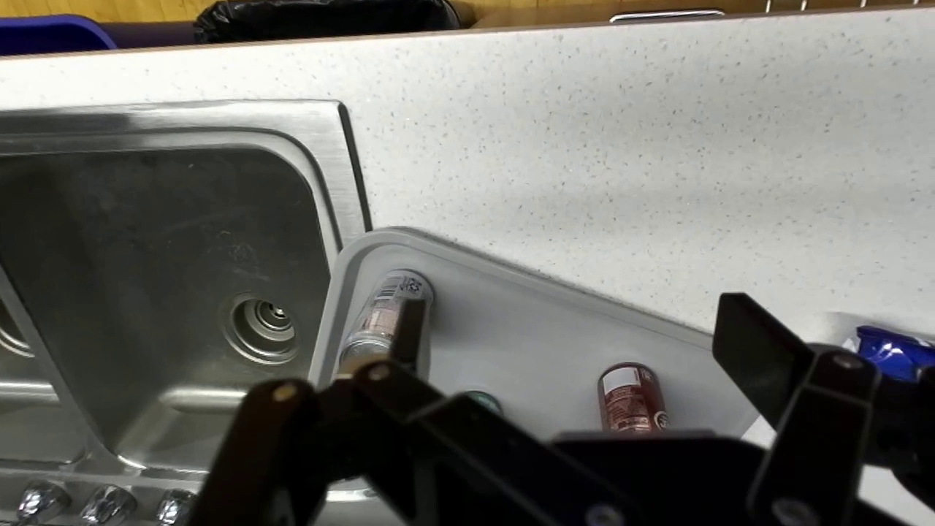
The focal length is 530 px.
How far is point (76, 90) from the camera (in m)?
0.45
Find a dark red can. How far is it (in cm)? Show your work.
Location: (628, 384)
Edge pixels: (601, 402), (661, 394)
Apparent span = √((661 − 601)² + (402 − 394)²) = 61 px
True span ≈ 5.2 cm
Distance = focal length × true span ÷ apparent span = 530 × 5.2 ÷ 61 = 45.2 cm
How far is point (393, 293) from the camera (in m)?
0.44
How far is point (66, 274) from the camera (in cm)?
63.0
